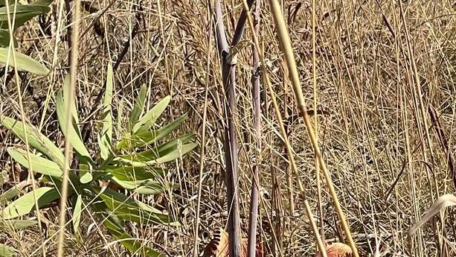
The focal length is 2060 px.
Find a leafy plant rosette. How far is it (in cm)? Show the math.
Pixel: (103, 162)
Opposite edges: (28, 174), (194, 145)
Size in the image = sqrt((194 - 28)**2 + (174 - 145)**2) = 169 px
True size ~ 17.7 cm
Distance = focal length * true size / size in the image = 2060 * 17.7 / 169 = 215.8 cm
